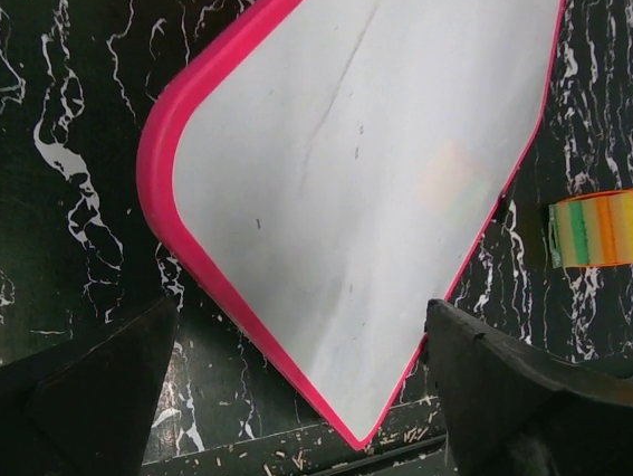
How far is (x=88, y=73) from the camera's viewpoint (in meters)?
0.246

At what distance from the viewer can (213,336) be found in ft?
0.891

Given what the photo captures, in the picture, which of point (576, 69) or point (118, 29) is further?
point (576, 69)

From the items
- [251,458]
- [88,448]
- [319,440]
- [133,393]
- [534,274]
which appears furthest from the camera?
[534,274]

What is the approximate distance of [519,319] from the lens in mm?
435

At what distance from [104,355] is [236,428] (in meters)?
0.205

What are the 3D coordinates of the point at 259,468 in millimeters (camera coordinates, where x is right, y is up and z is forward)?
(-39, -157, 290)

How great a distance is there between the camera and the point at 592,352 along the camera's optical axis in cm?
49.9

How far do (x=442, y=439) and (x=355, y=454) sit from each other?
0.301 ft

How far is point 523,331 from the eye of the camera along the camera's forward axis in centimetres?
43.7

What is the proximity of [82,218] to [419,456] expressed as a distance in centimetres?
30.8

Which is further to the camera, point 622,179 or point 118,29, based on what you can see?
point 622,179

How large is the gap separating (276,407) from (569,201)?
37.5cm

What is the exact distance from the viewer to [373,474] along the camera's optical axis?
0.325m

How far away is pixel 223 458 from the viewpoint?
277 millimetres

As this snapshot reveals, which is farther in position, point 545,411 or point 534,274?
point 534,274

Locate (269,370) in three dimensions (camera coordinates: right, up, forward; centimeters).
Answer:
(-3.2, -8.9, 29.0)

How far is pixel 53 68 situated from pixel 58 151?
46 millimetres

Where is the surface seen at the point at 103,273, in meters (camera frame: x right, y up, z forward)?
(-0.121, -0.020, 0.241)

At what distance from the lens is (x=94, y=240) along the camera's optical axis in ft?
0.788

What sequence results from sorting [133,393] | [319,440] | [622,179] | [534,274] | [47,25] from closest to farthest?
[133,393] → [47,25] → [319,440] → [534,274] → [622,179]

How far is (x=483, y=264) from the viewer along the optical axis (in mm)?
413

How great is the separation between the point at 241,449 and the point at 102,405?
0.721 feet
